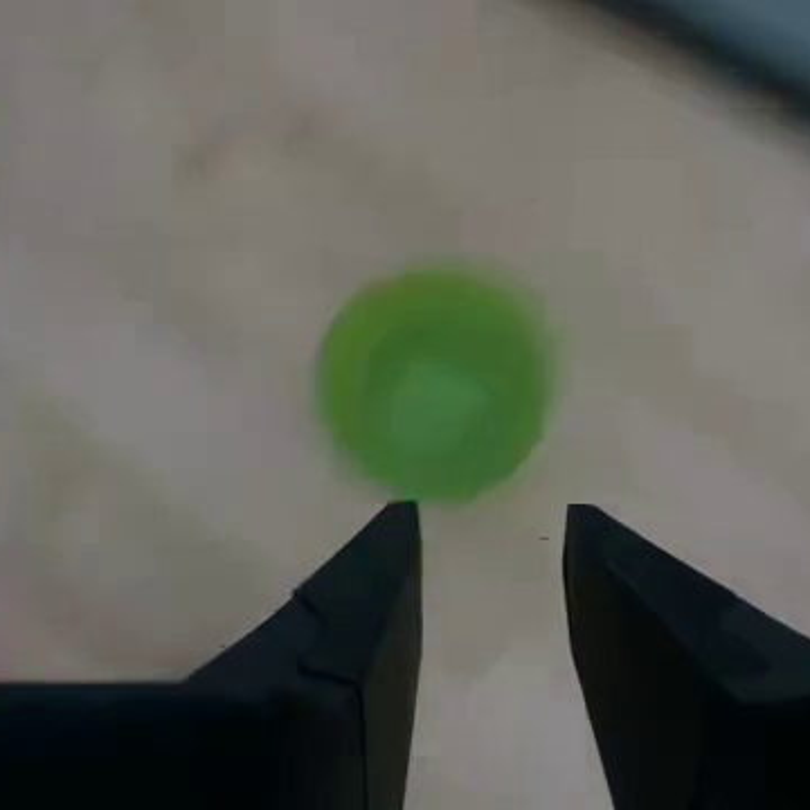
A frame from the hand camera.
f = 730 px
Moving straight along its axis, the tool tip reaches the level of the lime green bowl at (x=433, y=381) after 293 millimeters.
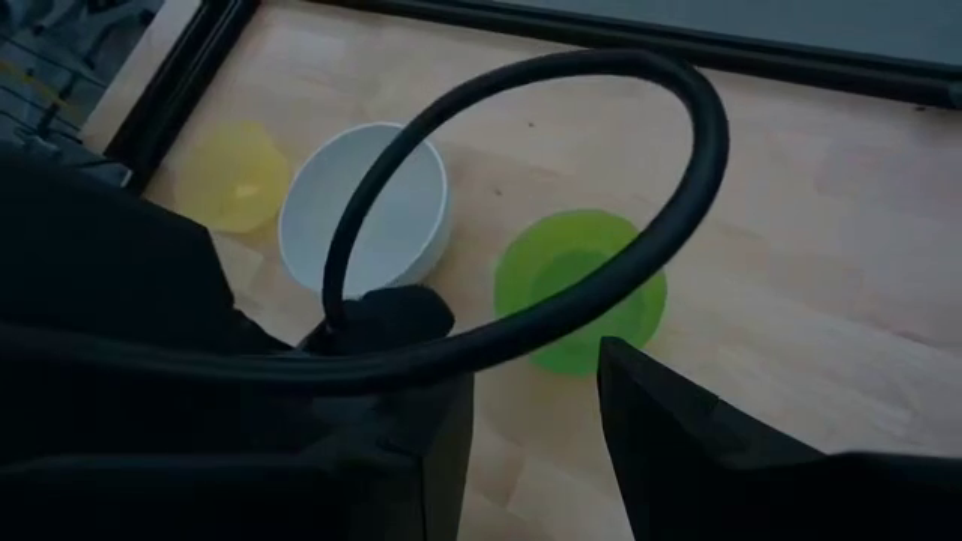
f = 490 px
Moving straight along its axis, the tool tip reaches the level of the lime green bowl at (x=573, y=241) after 275 millimeters.
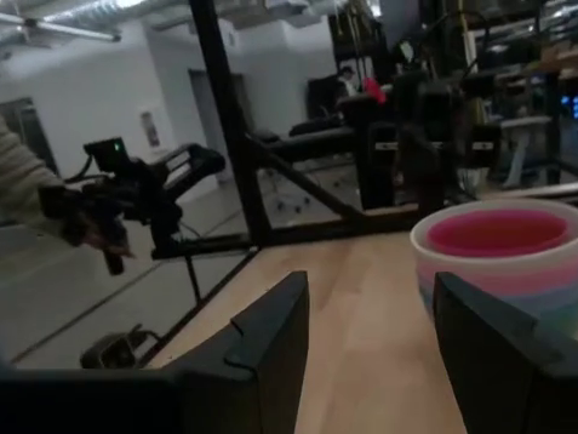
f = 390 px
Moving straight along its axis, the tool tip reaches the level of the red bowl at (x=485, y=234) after 279 millimeters.
